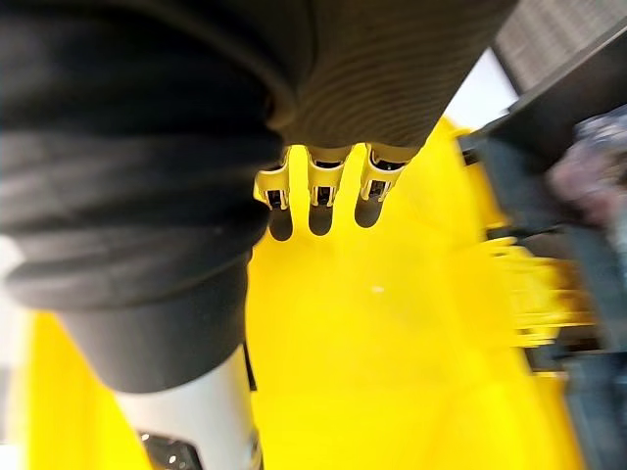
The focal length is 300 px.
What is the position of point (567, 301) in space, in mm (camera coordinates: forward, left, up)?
(215, -193, -40)

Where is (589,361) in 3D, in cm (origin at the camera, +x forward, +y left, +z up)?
(20.6, -20.1, -8.1)

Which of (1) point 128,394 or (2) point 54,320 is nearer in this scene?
(1) point 128,394

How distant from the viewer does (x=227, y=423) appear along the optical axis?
70mm

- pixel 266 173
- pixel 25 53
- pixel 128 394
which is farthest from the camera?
pixel 266 173

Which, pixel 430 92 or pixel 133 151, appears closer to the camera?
pixel 133 151

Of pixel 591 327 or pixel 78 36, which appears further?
pixel 591 327

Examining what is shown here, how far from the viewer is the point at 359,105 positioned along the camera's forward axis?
0.071 m

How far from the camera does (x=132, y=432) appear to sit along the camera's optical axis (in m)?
0.153

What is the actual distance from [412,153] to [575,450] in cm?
24.0

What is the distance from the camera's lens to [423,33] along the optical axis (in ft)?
0.173

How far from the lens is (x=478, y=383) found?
0.771 ft

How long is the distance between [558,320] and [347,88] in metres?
0.250

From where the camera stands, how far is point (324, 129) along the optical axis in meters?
0.079

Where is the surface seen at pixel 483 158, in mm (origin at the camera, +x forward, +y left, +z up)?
(272, -164, 82)

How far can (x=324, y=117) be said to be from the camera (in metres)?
0.074

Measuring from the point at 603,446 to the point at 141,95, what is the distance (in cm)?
30.3

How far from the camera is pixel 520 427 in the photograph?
214 mm

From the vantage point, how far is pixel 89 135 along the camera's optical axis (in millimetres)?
39

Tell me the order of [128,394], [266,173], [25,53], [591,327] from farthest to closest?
[591,327]
[266,173]
[128,394]
[25,53]

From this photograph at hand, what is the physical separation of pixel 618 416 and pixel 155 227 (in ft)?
0.995

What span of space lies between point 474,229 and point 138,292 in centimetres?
28.7

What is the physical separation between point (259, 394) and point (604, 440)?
0.230m
